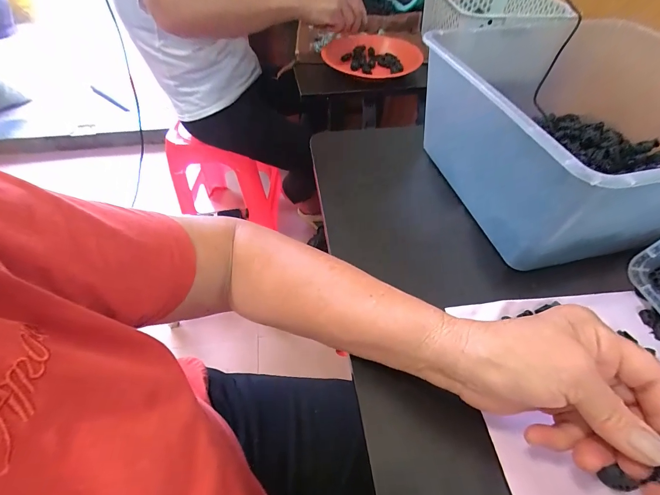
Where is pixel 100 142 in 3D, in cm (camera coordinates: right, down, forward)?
(-112.0, -51.5, 159.0)

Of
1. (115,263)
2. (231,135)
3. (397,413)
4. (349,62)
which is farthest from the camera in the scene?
(231,135)

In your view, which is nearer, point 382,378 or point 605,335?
point 605,335

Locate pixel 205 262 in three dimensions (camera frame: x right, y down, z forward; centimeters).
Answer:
(-10.6, 1.3, 27.7)

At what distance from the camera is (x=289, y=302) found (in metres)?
0.281

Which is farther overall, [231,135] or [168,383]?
[231,135]

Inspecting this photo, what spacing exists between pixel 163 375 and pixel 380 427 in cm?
18.7

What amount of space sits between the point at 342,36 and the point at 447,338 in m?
0.692

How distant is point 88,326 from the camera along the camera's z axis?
183 mm

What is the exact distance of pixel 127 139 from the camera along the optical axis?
61.85 inches

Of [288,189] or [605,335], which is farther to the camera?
[288,189]

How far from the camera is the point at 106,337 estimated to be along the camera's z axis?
0.634 ft

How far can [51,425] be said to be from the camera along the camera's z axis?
15.4 cm

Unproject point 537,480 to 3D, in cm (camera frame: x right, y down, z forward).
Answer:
(14.5, 16.3, 22.8)

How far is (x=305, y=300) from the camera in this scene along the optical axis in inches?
10.70

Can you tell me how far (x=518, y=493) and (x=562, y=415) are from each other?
6.3 centimetres

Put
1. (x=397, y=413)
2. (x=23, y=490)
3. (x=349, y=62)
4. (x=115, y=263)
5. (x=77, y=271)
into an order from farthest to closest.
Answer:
(x=349, y=62), (x=397, y=413), (x=115, y=263), (x=77, y=271), (x=23, y=490)

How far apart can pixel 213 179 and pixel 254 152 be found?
0.507 meters

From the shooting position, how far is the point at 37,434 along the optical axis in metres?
0.148

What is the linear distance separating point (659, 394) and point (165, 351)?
12.23 inches

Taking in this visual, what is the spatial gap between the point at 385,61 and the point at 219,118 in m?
0.490

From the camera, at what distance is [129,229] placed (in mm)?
222

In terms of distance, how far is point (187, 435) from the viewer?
20.8 cm
